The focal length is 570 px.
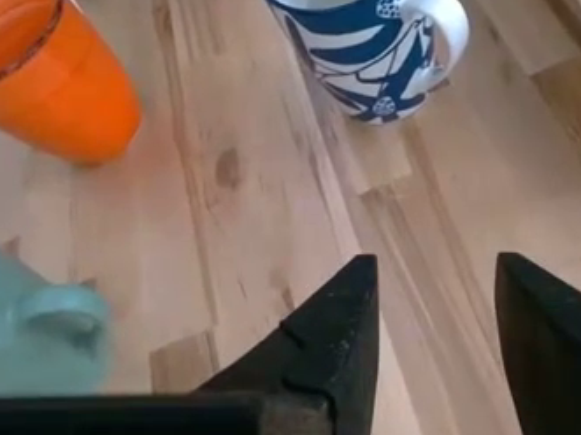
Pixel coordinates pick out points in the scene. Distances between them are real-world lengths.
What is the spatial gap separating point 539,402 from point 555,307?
1.4 centimetres

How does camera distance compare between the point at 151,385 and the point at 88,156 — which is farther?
the point at 88,156

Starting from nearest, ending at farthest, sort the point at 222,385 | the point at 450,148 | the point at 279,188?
the point at 222,385 → the point at 450,148 → the point at 279,188

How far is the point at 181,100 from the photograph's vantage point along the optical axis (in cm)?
42.8

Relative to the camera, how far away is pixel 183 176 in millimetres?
394

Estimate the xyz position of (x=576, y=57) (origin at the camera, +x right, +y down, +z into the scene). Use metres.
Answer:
(0.173, -0.097, 0.316)

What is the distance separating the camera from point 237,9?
453 millimetres

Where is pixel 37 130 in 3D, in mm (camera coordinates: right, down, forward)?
(-153, -54, 377)

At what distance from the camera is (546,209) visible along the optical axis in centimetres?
28.4

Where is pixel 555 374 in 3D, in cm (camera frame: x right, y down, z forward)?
(3.5, 2.1, 7.3)

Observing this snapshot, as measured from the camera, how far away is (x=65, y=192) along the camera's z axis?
429 mm

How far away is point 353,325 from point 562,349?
2.7 centimetres

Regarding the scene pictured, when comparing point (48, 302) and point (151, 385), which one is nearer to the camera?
point (48, 302)

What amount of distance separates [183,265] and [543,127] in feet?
0.749

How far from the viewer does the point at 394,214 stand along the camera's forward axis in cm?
31.9

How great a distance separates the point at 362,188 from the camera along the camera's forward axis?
0.335 meters

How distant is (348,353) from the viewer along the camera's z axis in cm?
6.7

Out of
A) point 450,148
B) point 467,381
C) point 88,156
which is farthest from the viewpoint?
point 88,156

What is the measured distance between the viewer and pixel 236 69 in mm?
423

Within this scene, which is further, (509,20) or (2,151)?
(2,151)

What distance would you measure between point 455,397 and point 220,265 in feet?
0.512

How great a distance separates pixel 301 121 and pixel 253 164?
0.135ft

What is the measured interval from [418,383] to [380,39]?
0.559 feet
